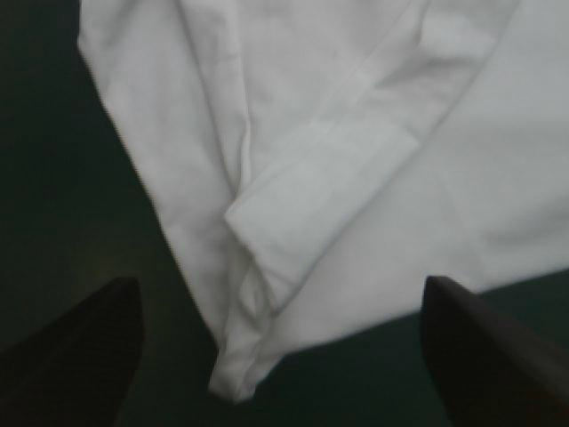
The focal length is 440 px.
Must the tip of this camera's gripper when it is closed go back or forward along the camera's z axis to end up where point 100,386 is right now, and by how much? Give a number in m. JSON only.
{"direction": "back", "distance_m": 0.025}

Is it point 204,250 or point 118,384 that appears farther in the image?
point 204,250

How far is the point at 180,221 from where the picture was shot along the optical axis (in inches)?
8.36

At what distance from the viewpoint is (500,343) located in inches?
3.27

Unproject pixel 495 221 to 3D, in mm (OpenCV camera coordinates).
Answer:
(108, 15, 222)

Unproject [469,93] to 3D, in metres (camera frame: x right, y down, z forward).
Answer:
(0.093, -0.048, 0.219)

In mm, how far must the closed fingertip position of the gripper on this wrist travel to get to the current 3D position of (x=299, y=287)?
104

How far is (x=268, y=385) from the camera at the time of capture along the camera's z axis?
0.23m

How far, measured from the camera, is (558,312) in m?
0.23

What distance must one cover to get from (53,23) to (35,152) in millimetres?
63

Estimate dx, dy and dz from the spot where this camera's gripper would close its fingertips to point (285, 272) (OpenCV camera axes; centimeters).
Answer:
(0.1, 0.9, 10.2)

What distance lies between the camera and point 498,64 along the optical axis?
0.716 ft

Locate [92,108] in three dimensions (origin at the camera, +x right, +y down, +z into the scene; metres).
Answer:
(-0.093, -0.041, 0.218)

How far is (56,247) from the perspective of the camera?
0.734 feet

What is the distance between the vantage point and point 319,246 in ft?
0.73

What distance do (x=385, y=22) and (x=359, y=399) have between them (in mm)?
192

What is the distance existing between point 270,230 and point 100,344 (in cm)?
13.1

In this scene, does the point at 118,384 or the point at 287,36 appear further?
the point at 287,36

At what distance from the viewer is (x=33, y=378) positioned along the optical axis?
0.07m

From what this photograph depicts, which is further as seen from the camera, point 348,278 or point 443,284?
point 348,278

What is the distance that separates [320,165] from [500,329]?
14.0 cm

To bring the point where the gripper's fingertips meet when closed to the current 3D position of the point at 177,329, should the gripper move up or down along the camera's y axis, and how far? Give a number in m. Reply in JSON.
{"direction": "down", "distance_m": 0.040}

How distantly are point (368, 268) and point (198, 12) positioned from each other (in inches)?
5.95

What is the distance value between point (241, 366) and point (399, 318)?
0.08 m

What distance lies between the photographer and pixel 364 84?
218 mm
